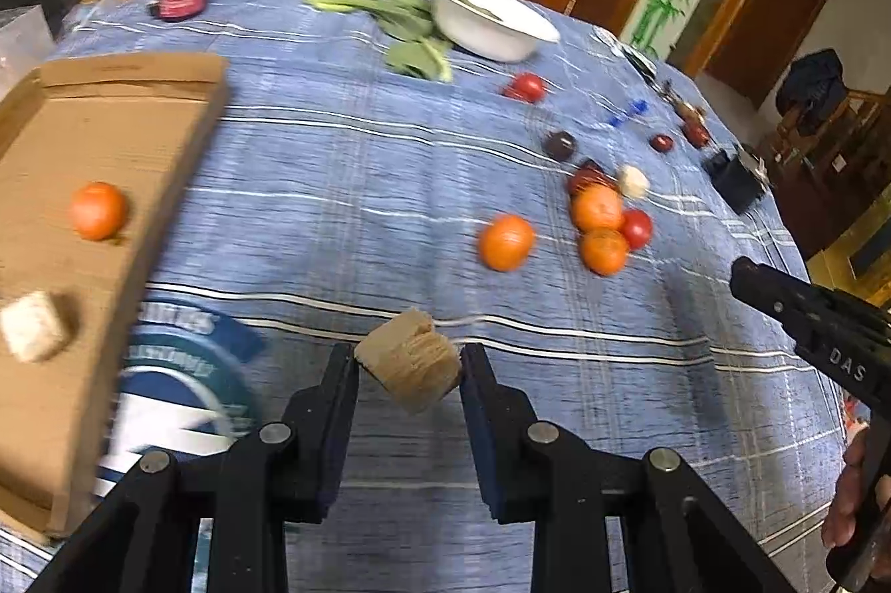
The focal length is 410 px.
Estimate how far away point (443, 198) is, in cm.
26.0
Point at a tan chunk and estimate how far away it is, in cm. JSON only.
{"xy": [409, 360], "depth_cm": 10.5}
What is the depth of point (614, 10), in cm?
79.1
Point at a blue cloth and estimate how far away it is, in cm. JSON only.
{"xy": [383, 172], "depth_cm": 26.2}
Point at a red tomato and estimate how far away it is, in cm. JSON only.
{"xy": [637, 227], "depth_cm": 25.9}
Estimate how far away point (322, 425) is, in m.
0.077
